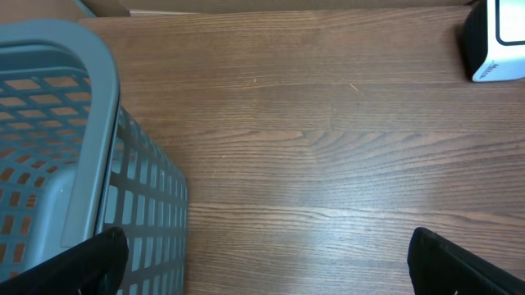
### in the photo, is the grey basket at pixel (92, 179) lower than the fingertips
no

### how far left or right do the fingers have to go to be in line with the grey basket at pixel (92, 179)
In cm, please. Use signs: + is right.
-9.6

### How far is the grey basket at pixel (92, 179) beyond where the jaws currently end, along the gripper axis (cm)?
5.5

